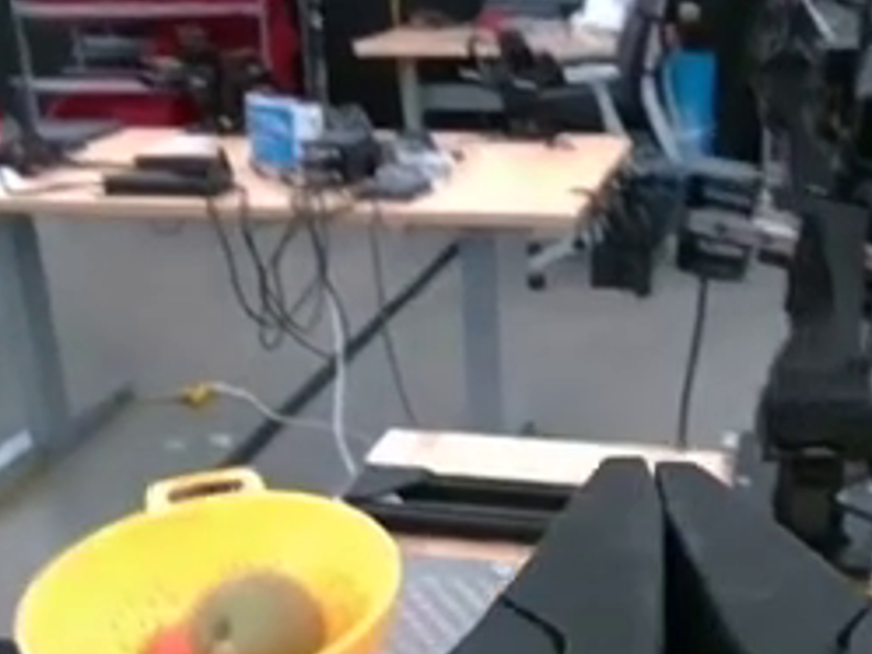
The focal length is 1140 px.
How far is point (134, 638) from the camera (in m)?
0.498
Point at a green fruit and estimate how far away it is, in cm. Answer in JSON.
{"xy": [257, 617], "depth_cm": 45.9}
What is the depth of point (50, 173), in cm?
246.6
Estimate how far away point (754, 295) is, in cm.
391.4
